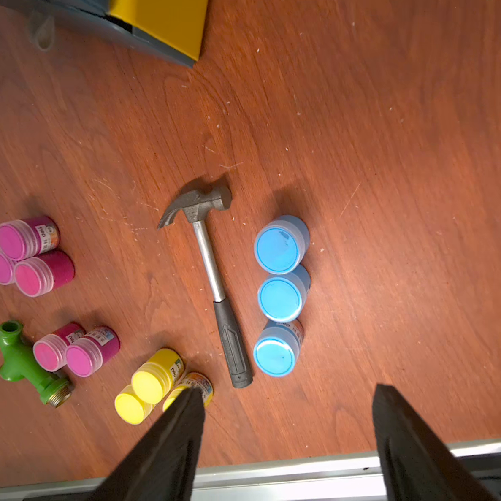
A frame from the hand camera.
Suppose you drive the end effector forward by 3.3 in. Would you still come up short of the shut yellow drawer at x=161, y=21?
yes

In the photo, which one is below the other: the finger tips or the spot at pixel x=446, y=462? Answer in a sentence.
The spot at pixel x=446, y=462 appears below the finger tips in the photo.

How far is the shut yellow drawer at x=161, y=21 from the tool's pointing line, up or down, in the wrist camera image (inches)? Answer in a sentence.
From the hand camera's perspective, the shut yellow drawer at x=161, y=21 is offset from the gripper centerline by 4.7 in up.

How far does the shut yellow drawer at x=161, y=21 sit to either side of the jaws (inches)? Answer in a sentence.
The TCP must translate sideways to align with the shut yellow drawer at x=161, y=21, by 2.8 in to the left.

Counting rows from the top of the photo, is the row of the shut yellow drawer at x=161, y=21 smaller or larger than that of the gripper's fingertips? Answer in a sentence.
The row number is smaller for the shut yellow drawer at x=161, y=21.

